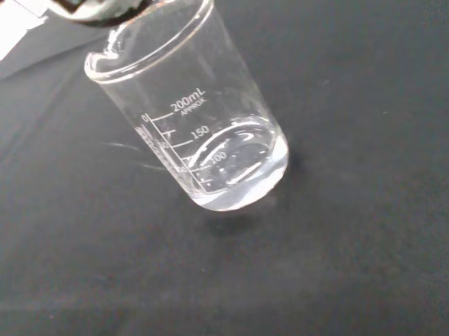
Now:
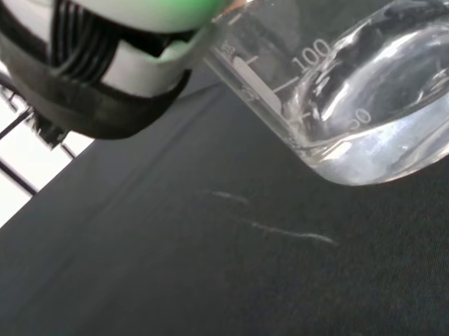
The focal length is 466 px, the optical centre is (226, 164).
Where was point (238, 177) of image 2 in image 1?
[127, 130]
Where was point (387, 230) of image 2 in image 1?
hidden
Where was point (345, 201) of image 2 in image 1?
hidden
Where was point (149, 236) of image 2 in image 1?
[55, 183]
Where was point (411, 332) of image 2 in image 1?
[247, 220]
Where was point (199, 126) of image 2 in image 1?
[84, 84]
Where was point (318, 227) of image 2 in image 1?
hidden
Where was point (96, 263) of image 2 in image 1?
[8, 210]
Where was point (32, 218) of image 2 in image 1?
out of view
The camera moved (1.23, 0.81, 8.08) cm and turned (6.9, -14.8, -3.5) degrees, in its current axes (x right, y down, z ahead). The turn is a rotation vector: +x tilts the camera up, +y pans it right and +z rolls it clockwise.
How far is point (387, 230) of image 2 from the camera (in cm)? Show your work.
Match in image 1: hidden, so can't triangulate
Depth ≈ 18.4 cm
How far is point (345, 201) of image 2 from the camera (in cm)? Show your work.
Match in image 1: hidden, so can't triangulate
Depth ≈ 21.4 cm
